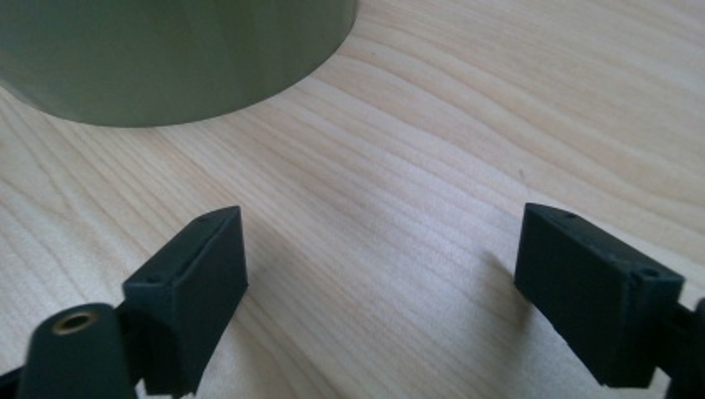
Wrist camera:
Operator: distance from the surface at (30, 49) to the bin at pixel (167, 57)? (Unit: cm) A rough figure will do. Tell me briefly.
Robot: Roughly 3cm.
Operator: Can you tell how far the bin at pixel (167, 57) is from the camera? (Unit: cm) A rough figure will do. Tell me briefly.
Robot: Close to 9cm.
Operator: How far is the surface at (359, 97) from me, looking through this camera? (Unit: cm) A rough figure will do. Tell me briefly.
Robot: Around 14cm.
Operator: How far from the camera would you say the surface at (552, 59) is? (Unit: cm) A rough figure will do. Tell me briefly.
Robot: 15cm from the camera.
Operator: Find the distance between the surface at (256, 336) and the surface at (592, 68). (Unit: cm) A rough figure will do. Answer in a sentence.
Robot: It's about 16cm.
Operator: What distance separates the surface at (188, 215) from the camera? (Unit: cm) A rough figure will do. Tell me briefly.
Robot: Close to 11cm.
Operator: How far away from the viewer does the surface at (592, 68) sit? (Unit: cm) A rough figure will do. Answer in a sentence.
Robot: It's roughly 15cm from the lens.
